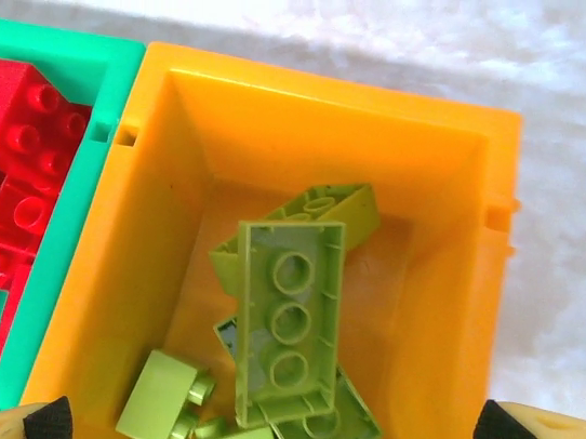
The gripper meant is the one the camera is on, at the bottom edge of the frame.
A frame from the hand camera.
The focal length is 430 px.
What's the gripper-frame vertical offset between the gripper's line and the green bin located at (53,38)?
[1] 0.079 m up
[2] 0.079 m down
1

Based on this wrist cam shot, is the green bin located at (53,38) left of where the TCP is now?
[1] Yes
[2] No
1

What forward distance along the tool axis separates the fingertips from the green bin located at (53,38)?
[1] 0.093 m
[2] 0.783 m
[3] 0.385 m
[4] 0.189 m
1

